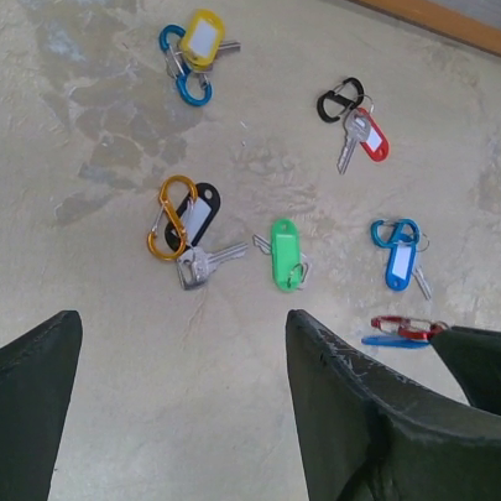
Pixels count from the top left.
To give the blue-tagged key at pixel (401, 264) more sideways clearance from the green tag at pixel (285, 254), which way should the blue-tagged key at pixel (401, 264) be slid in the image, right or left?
right

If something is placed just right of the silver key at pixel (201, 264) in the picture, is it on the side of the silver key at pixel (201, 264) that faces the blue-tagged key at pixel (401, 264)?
yes

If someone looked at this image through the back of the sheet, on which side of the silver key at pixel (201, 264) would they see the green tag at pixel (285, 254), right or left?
left

